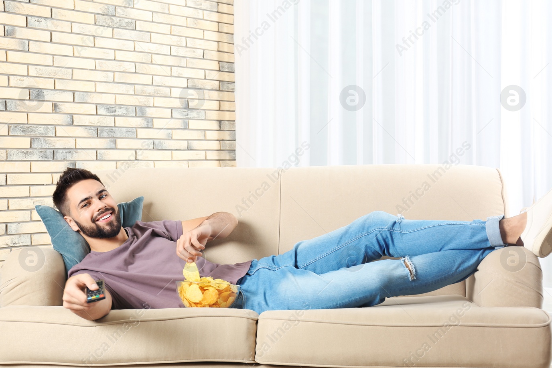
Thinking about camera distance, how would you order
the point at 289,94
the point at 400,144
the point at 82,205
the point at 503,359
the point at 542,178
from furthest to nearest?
the point at 289,94 > the point at 400,144 > the point at 542,178 > the point at 82,205 > the point at 503,359

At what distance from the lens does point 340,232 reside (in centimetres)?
186

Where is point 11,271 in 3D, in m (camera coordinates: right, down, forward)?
(-0.86, 0.28, 1.71)

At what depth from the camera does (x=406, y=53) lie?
2874 mm

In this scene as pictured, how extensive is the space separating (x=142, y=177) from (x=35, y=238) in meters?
1.09

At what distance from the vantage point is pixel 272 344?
151 centimetres

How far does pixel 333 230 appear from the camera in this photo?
1968mm

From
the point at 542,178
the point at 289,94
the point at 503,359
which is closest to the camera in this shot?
the point at 503,359

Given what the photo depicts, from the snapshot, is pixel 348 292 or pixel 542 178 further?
pixel 542 178

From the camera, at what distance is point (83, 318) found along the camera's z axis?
1468 mm

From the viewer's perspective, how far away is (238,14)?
151 inches

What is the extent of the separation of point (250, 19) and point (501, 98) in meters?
1.91

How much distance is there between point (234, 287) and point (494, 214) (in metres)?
1.03

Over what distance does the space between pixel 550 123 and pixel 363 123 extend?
99 cm

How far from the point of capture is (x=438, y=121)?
279cm

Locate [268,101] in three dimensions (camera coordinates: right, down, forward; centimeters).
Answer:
(-5, -57, 368)

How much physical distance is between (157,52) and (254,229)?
1.83 meters

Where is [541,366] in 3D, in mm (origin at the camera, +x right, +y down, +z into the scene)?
(708, 485, 1424)

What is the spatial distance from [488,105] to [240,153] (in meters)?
1.83

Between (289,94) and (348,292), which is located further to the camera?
(289,94)

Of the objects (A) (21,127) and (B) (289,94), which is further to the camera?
(B) (289,94)

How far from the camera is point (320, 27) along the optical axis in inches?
131

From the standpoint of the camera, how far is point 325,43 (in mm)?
3319
